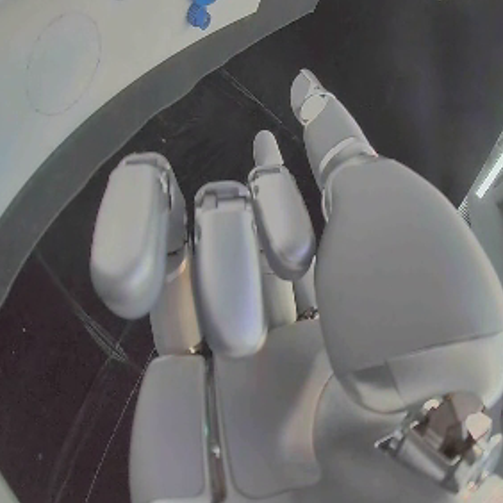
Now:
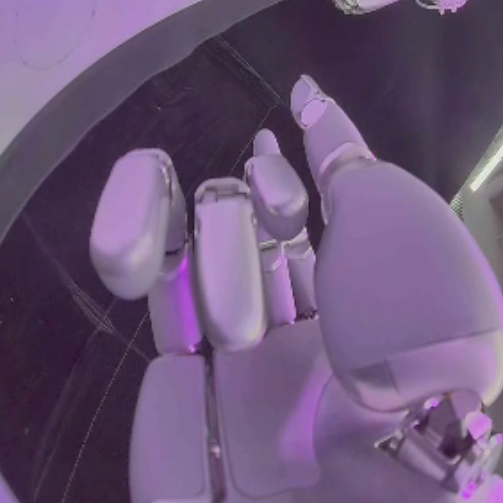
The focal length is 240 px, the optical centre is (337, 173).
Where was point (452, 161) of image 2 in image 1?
[455, 170]
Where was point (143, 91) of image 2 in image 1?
[148, 125]
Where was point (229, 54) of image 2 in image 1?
[229, 83]
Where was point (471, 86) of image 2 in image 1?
[469, 94]
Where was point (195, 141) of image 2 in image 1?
[200, 171]
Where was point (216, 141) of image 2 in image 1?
[221, 170]
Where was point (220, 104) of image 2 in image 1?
[223, 133]
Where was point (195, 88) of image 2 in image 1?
[198, 119]
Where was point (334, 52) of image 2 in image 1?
[332, 74]
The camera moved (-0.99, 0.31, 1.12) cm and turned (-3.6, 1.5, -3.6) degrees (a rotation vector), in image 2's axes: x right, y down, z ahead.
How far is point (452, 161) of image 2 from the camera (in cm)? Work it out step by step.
Same point in image 1: (455, 170)
Lens distortion: too large to triangulate
Estimated depth ≈ 109.9 cm
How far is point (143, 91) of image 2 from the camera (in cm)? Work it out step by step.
Same point in image 1: (148, 125)
Lens distortion: too large to triangulate
Estimated depth ≈ 51.0 cm
